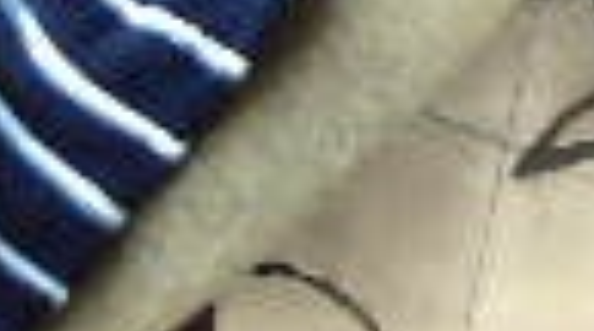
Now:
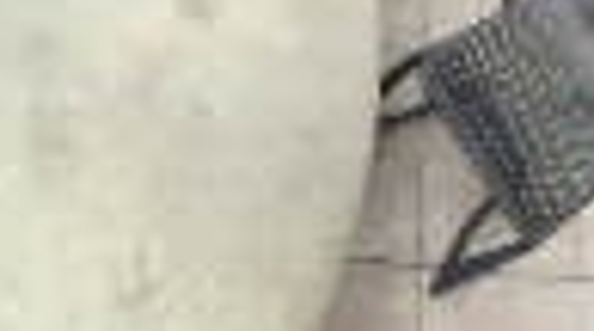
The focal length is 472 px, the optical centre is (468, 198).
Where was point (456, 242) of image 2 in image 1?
[549, 129]
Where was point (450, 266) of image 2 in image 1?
[538, 151]
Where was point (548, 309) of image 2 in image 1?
out of view
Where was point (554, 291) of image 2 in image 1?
out of view
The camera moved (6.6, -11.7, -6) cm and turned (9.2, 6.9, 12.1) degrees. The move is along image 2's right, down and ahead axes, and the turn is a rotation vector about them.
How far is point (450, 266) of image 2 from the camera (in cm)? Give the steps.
Match in image 1: (538, 151)
Lens distortion: small
Corrected for the turn = (538, 151) rotated by (-9.2, -6.9, -12.1) degrees = (477, 219)
Disparity in y = 219 - 266 = -47 px
Pixels from centre = 219 - 198 = 21 px
Depth = (focal length * move down - pixels from centre * move ahead) / disparity = (472 * (-11.7) - 21 * (-6)) / (-47) = (-5522.4 - (-126)) / (-47) = -5396.4 / (-47) = 114.8 cm
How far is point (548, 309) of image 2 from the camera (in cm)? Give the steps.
Match in image 1: out of view, so can't triangulate
Depth: about 133.5 cm
